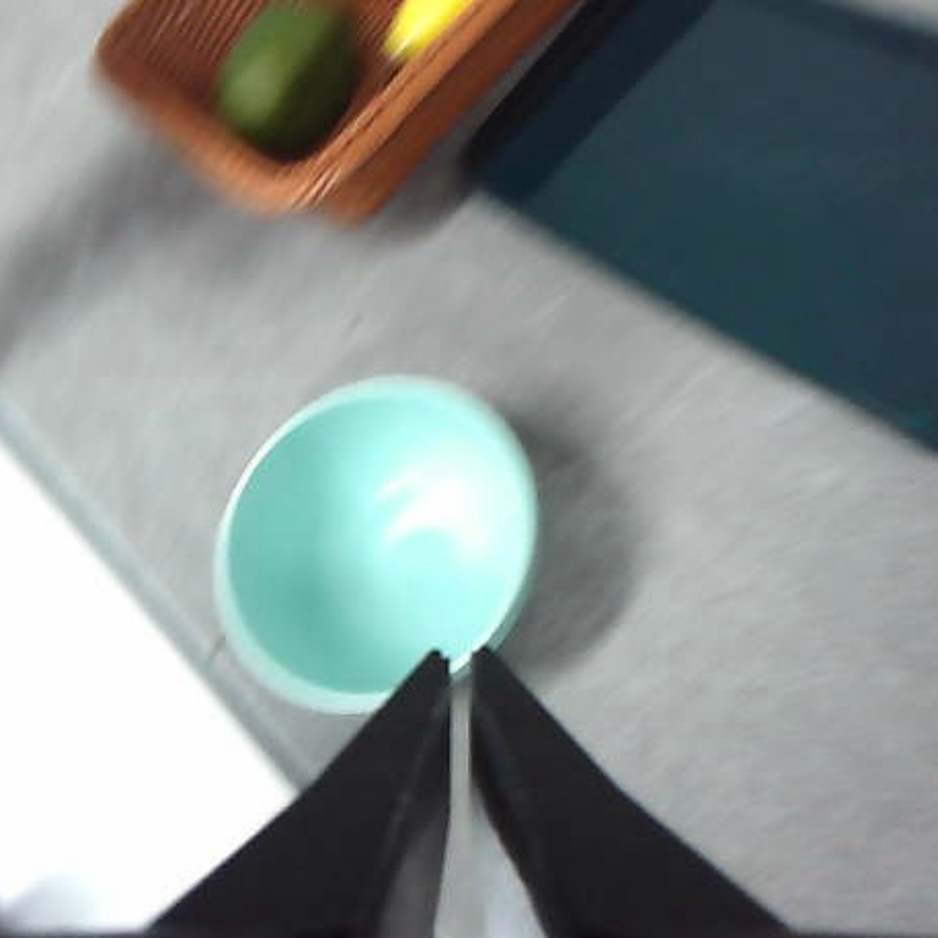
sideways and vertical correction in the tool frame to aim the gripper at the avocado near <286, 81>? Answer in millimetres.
left: 82 mm and up: 79 mm
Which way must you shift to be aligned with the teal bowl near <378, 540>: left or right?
left
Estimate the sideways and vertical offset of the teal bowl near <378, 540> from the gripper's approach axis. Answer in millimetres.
left: 32 mm and down: 98 mm
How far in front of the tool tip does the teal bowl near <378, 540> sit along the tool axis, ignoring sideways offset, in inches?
9 in
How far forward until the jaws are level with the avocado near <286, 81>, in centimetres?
38 cm
